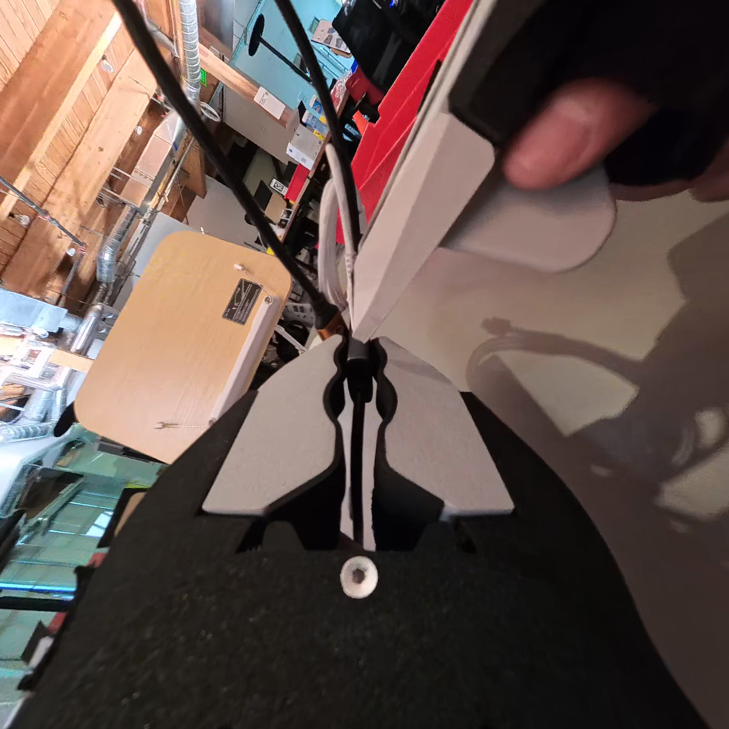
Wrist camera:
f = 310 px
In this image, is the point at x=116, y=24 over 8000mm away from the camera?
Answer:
No.
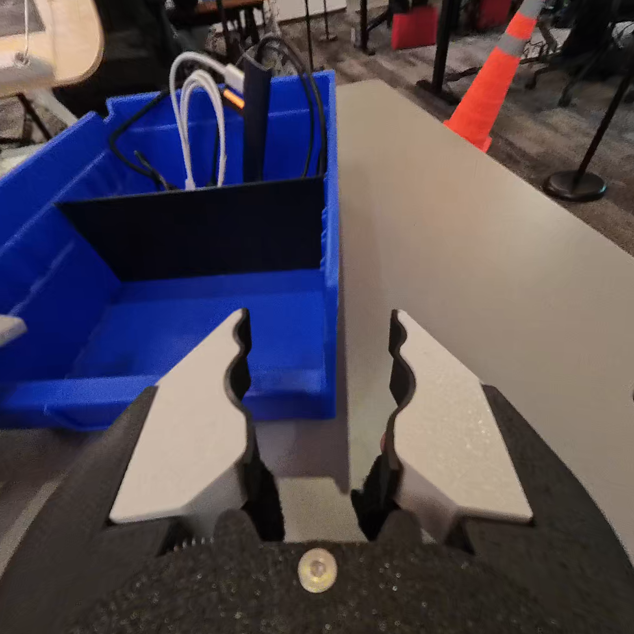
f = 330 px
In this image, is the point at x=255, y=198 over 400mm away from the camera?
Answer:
No.
